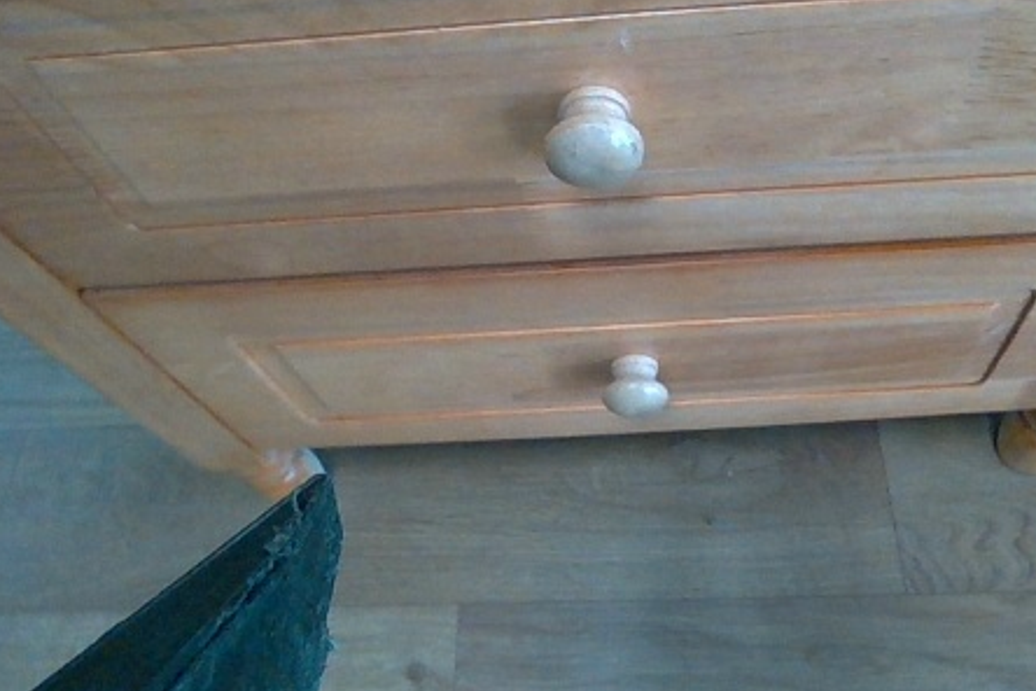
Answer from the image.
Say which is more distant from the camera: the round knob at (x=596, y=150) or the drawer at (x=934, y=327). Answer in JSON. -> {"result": "drawer"}
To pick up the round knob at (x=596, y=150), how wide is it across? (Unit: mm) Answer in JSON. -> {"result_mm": 22}
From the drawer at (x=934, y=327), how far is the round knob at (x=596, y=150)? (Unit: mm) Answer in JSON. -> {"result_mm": 177}
